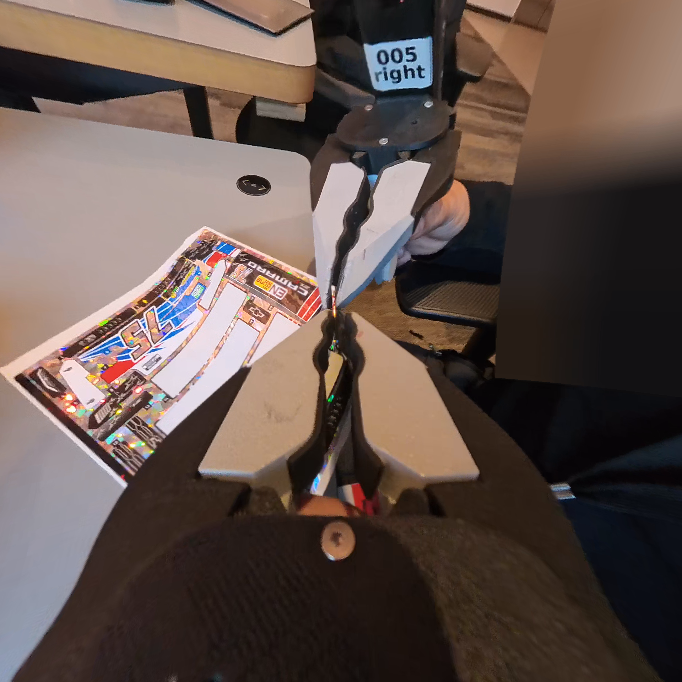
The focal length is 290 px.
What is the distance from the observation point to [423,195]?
6.21 inches

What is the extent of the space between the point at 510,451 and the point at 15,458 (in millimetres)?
235

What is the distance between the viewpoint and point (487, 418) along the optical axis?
7.7 cm

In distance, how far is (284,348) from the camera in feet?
0.341

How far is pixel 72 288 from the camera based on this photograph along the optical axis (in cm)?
20.7

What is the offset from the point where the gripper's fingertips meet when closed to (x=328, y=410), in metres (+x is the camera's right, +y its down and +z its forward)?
(-0.009, 0.063, 0.044)

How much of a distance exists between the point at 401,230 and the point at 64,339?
0.226 m

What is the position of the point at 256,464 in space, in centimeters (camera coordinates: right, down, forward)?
(-1.9, 2.8, 6.6)

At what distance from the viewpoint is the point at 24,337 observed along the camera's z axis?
0.605 feet

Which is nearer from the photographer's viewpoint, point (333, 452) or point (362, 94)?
point (333, 452)

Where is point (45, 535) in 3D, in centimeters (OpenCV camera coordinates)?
(-14.6, 9.6, 14.2)

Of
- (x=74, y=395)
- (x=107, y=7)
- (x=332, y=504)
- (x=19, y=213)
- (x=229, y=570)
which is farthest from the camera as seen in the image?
(x=107, y=7)

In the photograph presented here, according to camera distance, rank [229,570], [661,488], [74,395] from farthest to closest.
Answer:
[74,395] → [661,488] → [229,570]

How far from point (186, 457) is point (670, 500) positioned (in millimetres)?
198

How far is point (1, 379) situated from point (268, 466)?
0.214 meters

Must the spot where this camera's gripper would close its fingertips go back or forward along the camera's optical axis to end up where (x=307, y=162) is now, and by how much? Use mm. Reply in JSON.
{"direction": "forward", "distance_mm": 192}

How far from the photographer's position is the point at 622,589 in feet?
0.438

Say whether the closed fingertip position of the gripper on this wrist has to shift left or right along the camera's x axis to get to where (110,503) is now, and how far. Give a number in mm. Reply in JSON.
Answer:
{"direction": "left", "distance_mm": 123}

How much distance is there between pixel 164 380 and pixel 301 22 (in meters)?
0.440

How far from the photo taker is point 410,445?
71 millimetres

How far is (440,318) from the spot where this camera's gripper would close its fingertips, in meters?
0.183

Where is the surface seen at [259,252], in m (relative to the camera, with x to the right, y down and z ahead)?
(-0.074, -0.081, 0.260)

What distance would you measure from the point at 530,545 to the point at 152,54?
427 millimetres

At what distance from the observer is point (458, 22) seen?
74.0 centimetres

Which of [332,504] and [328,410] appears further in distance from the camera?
[328,410]

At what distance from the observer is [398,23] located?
0.152m
